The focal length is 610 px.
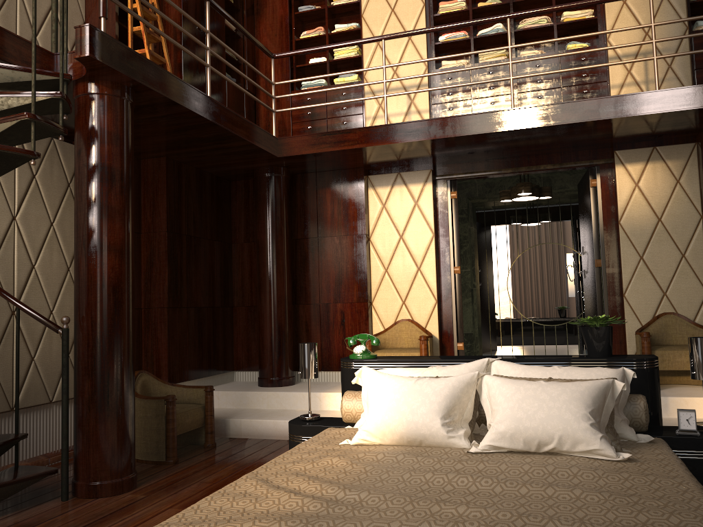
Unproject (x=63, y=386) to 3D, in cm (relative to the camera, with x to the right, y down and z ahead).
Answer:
(-148, 63, 313)

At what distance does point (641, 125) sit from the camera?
447cm

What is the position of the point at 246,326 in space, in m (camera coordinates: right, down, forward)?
(-0.99, 0.60, 5.77)

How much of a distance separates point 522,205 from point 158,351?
4.34 m

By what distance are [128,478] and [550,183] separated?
5.18 metres

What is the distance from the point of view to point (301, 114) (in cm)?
590

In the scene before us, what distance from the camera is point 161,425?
3.80 meters

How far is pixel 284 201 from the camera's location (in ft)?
17.7

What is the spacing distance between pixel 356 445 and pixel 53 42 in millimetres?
2721

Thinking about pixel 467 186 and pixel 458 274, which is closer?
pixel 458 274

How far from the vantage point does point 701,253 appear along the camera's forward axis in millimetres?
4708

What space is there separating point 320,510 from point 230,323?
4.23 meters

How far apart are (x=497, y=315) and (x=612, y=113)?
3.21m

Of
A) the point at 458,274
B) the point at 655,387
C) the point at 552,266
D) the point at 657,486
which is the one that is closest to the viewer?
the point at 657,486

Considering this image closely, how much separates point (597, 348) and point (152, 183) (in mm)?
3603

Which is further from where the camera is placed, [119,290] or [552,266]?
[552,266]

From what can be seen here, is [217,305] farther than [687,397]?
Yes

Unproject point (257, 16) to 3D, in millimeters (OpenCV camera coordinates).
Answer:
(-938, -2478, 6097)

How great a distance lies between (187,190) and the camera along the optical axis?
517cm

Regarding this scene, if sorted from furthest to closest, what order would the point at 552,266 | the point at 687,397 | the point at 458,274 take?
the point at 552,266, the point at 458,274, the point at 687,397

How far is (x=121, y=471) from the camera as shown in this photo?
10.5 feet

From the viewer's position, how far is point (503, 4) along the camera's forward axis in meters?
5.45

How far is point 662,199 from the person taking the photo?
482 centimetres
